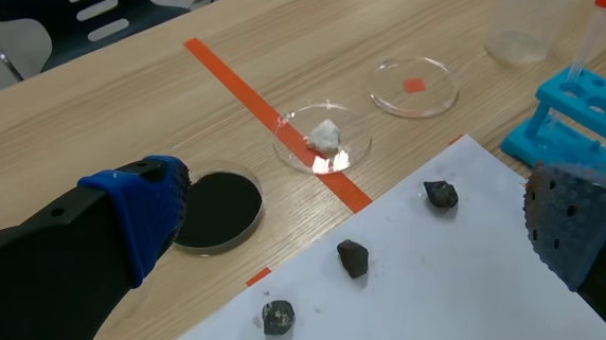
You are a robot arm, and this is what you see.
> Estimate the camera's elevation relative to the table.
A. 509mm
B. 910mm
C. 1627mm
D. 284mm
D.
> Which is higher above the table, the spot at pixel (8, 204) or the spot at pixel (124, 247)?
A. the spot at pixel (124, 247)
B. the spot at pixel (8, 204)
A.
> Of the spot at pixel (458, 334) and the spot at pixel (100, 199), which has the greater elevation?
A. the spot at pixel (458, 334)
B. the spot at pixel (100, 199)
B.
